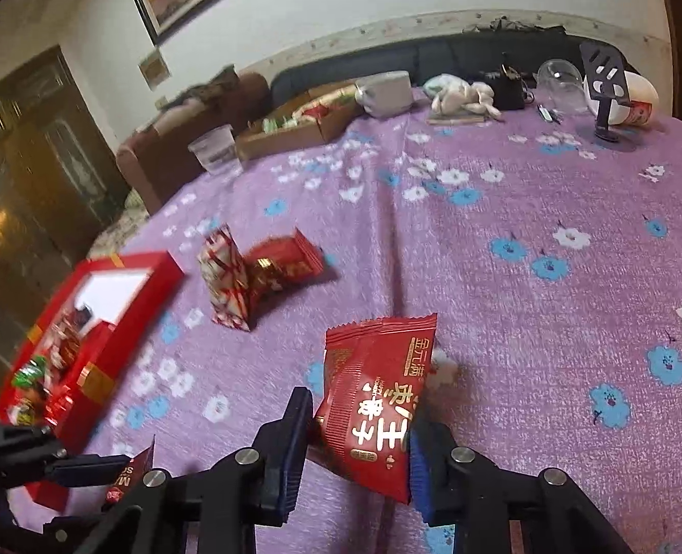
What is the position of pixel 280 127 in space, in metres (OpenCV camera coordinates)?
(-0.110, -0.277, 0.528)

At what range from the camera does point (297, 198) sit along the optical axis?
0.31 metres

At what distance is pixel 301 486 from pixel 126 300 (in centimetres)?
28.0

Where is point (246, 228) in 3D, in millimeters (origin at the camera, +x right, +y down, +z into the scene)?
(-92, -49, 299)

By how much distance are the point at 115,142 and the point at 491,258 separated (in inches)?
141.05

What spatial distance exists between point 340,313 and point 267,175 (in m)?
0.28

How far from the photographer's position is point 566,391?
10.6 centimetres

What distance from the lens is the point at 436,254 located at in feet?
0.63

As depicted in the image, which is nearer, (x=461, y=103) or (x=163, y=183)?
(x=461, y=103)

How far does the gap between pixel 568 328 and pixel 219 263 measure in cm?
20.0

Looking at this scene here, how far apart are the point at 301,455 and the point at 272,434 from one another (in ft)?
0.04

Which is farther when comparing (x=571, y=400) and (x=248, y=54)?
(x=248, y=54)

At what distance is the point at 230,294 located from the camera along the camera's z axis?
192 mm

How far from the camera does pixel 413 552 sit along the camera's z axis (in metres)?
0.08

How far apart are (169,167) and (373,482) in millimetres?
1477

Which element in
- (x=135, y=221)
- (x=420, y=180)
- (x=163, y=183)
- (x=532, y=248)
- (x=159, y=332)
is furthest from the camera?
(x=135, y=221)

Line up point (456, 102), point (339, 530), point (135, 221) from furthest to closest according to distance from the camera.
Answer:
1. point (135, 221)
2. point (456, 102)
3. point (339, 530)

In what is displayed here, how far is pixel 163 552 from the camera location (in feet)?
0.12

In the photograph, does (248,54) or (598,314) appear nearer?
(598,314)

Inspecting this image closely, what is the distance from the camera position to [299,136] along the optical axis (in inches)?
16.78

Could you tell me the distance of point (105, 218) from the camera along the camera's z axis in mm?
2515

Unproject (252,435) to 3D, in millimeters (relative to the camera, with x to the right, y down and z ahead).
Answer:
(-46, 78, 140)

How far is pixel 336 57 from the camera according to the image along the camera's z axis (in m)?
1.33
